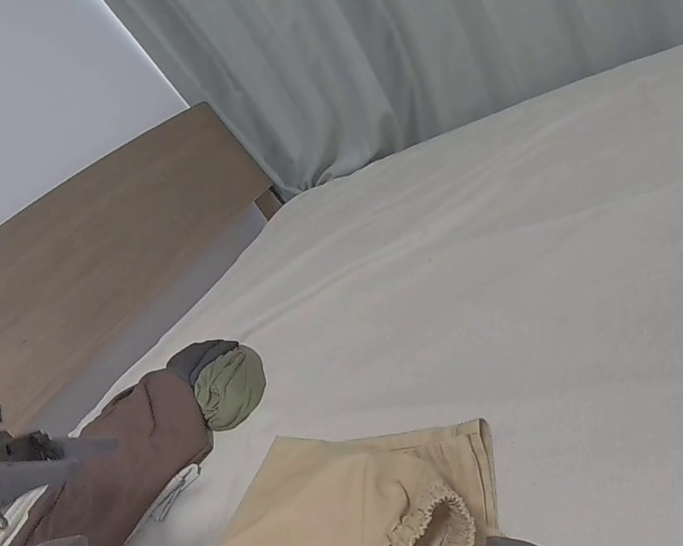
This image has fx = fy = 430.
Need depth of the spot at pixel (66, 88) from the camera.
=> 1.120 meters.
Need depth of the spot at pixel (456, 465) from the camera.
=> 0.288 meters.
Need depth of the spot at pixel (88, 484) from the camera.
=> 0.468 meters.
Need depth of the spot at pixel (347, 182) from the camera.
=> 1.299 meters.
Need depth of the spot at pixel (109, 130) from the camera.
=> 1.198 meters.
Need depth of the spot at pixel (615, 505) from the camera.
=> 0.212 meters.
